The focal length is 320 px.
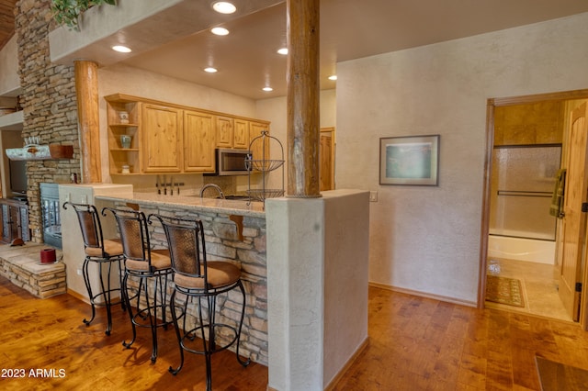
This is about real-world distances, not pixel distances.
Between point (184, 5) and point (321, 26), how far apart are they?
47.7 inches

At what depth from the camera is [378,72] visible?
3.71 meters

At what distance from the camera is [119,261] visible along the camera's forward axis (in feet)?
10.1

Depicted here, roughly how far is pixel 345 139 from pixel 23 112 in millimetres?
4878

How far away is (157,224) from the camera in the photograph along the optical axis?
302cm

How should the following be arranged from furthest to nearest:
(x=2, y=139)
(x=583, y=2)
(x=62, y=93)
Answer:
1. (x=2, y=139)
2. (x=62, y=93)
3. (x=583, y=2)

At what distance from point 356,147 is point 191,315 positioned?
2610 millimetres

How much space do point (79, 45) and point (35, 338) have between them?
2807 millimetres

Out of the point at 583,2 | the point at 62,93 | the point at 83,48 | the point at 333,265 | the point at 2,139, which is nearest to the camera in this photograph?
the point at 333,265

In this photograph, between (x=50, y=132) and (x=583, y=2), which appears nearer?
(x=583, y=2)

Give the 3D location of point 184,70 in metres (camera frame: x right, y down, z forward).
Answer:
(-1.50, -1.71, 4.37)

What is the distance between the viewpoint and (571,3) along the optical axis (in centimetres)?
253

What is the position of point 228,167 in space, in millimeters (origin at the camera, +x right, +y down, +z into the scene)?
(-1089, -464, 5309)

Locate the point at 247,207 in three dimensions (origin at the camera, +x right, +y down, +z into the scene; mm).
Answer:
(-320, 85, 2207)

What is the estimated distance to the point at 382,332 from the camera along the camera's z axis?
2857 mm

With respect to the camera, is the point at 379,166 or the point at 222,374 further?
the point at 379,166

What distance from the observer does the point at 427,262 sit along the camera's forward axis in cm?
360

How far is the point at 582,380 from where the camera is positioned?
7.22ft

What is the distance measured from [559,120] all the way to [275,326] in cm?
568

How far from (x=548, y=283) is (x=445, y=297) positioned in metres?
1.65

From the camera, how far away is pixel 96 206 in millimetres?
3203

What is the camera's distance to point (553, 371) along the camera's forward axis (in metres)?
2.30

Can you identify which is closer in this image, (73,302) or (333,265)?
(333,265)
